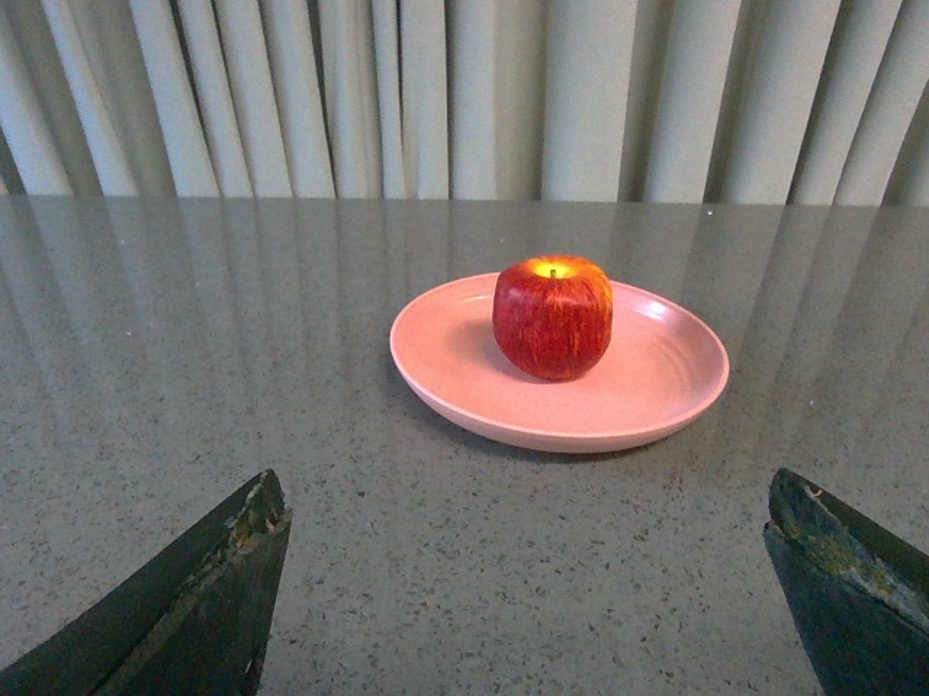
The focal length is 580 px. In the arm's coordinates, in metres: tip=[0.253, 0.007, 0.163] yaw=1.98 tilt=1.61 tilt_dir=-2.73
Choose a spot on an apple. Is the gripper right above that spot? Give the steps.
Apple: pixel (552, 318)
Spot straight below the gripper: below the picture
Error right in the picture ≈ 0.040 m
Error up in the picture ≈ 0.202 m
Picture right, in the arm's axes = (cos(yaw), sin(yaw)) = (cos(1.98), sin(1.98)) = (-0.398, 0.917)
Picture up, in the arm's axes = (-sin(yaw), cos(yaw)) = (-0.917, -0.398)
Move = error right × picture right + error up × picture up = 0.040 × (-0.398, 0.917) + 0.202 × (-0.917, -0.398) = (-0.201, -0.044) m
Target = tip + move = (0.253, 0.007) + (-0.201, -0.044) = (0.052, -0.037) m
Distance to move = √((-0.201)² + (-0.044)²) = 0.206 m
Lined up (within 0.02 m)? 0.206 ≥ 0.02, so no
